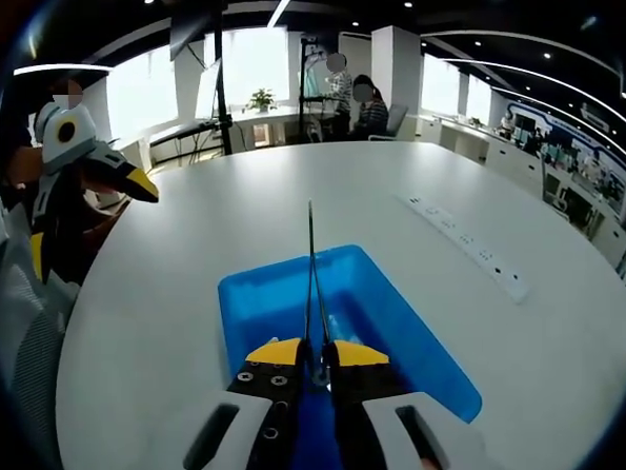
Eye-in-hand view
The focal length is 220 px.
Measured from the camera, the spot at [227, 212] is 34.8 centimeters away.
distance from the spot at [284, 85] to the container located at [424, 364] is roughly 438.4 centimeters
Going straight from the spot at [342, 151] to the spot at [397, 275] covers 51.1 centimeters.
Of the spot at [397, 275] and the container located at [424, 364], the camera is farther from the spot at [397, 275].
The estimated depth of the spot at [284, 85] from the camera is 340.8 centimeters.
Looking through the camera, the spot at [407, 270] is about 23.4 centimeters away.
